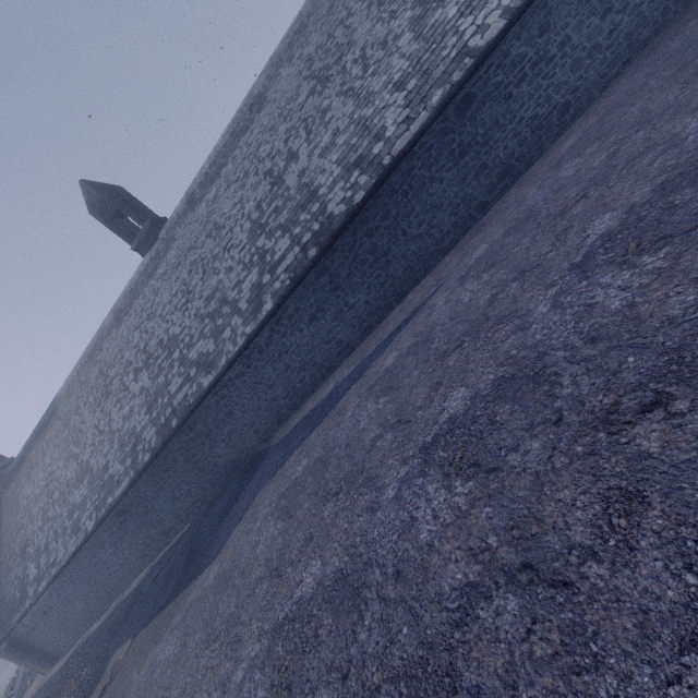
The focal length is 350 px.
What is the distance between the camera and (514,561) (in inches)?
115

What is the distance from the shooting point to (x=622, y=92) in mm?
7738

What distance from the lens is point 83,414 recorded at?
1728 centimetres

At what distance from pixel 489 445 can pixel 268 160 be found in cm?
1260

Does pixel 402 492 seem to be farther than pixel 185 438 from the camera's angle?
No

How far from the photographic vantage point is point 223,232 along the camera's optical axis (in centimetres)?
1356

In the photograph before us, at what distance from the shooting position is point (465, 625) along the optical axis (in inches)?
114

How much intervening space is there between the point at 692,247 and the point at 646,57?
25.7 ft

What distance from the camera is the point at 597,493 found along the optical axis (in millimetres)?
2754

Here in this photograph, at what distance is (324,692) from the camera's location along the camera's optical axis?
3.58 m

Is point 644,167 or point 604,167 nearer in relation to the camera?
point 644,167

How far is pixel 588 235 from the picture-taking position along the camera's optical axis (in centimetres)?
517

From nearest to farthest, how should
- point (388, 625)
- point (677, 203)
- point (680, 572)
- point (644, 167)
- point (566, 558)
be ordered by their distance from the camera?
point (680, 572) < point (566, 558) < point (388, 625) < point (677, 203) < point (644, 167)

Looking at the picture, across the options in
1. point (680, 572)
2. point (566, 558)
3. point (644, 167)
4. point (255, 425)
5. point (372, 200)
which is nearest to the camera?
point (680, 572)

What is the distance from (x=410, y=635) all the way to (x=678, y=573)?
2.23m

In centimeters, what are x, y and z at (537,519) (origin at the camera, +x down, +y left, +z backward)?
(147, -162, -300)

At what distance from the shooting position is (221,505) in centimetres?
1204

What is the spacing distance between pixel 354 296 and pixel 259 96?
9951 mm

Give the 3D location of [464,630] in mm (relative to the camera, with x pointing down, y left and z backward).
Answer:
(2322, -948, -2875)

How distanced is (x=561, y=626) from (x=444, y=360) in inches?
163

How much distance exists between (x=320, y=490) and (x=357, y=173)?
835 centimetres

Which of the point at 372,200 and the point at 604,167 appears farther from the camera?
the point at 372,200

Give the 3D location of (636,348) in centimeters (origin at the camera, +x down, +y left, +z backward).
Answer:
(-1, -273, -331)
